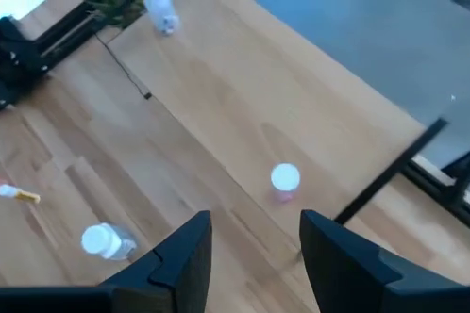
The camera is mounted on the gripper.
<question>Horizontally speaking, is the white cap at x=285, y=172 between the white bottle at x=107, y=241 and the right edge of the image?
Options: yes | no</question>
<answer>yes</answer>
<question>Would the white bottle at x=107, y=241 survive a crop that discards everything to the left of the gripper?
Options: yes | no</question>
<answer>no</answer>
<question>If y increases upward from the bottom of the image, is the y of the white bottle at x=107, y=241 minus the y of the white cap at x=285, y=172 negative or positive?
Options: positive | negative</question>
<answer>negative</answer>
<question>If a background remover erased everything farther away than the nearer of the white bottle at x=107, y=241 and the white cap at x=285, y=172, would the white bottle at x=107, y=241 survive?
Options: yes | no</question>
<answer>no</answer>
